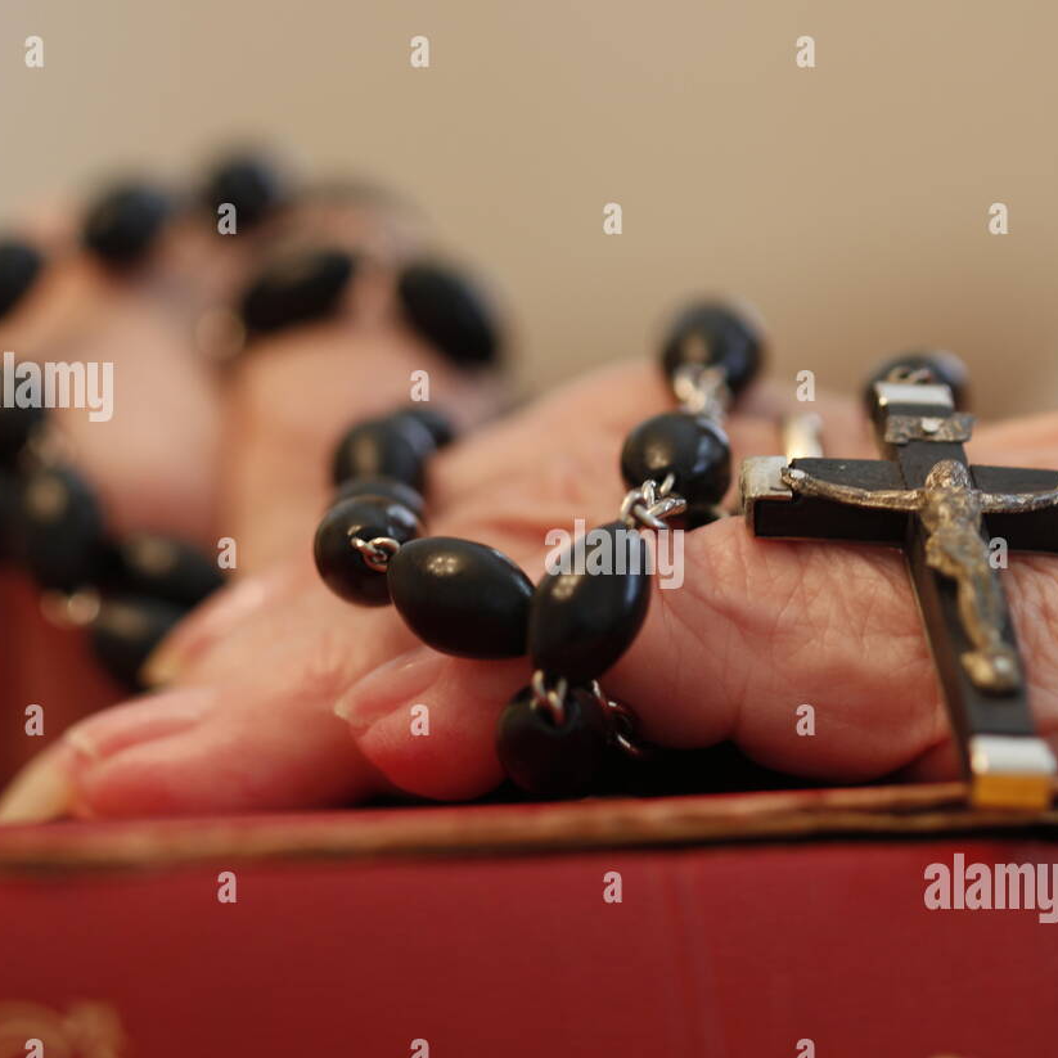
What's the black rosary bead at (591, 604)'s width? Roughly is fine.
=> I'd put it at 0.01 m.
